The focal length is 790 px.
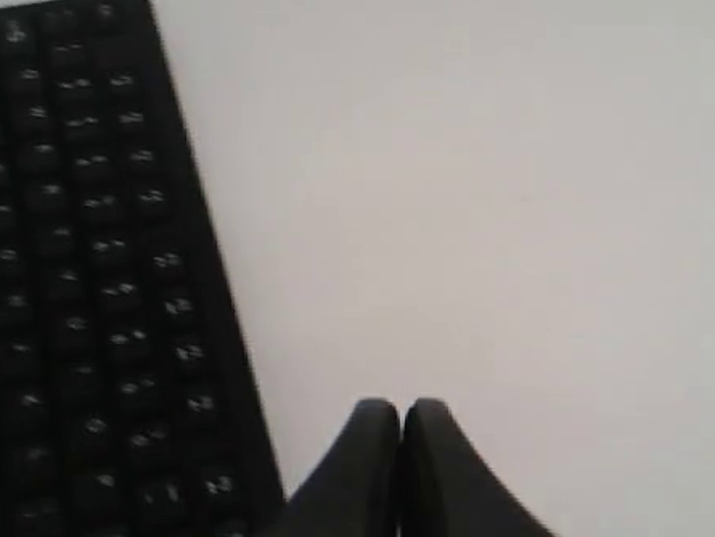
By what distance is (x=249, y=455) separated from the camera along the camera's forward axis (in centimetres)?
27.9

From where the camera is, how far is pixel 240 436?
0.282m

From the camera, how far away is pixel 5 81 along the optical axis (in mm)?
338

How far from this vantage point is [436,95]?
0.386 m

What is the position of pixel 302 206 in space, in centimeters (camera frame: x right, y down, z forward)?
(-2.4, -2.7, 35.0)

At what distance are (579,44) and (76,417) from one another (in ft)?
0.993

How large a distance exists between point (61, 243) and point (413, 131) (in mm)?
164

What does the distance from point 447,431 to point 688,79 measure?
14.49 inches

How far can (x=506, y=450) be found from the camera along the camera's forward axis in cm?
31.3

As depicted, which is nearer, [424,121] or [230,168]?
[230,168]

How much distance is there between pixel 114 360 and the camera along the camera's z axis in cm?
28.8

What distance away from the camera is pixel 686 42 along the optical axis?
1.390 ft

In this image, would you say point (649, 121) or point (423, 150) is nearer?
point (423, 150)

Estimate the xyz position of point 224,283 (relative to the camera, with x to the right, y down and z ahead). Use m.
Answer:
(-0.051, 0.006, 0.308)

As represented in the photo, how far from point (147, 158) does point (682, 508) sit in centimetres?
25.6

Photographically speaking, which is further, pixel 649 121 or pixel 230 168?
pixel 649 121

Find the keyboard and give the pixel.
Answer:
(37, 327)

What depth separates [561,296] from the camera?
0.346 meters
